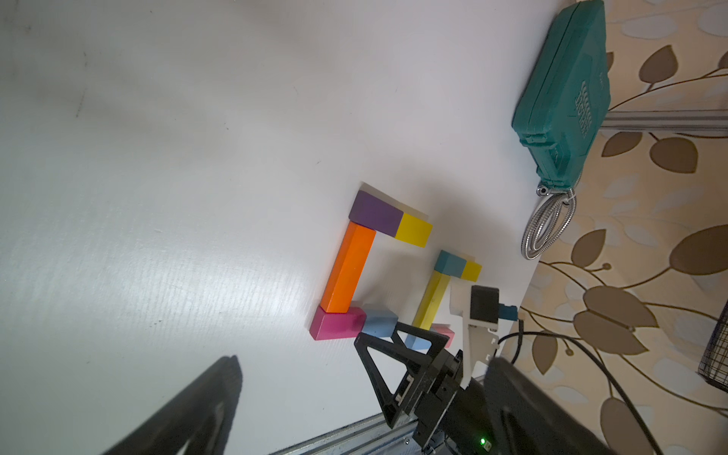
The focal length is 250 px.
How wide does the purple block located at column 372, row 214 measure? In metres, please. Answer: I'd estimate 0.029 m.
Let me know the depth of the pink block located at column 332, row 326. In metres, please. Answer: It's about 0.263 m away.
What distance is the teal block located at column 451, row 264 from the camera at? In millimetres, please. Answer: Somewhere near 378 mm.
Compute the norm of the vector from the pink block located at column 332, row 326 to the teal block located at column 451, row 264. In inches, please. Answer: Somewhere around 8.0 in.
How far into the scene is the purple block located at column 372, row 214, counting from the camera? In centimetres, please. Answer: 25.5 cm or so.
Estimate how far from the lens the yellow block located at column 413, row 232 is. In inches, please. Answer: The yellow block located at column 413, row 232 sits about 11.9 in away.
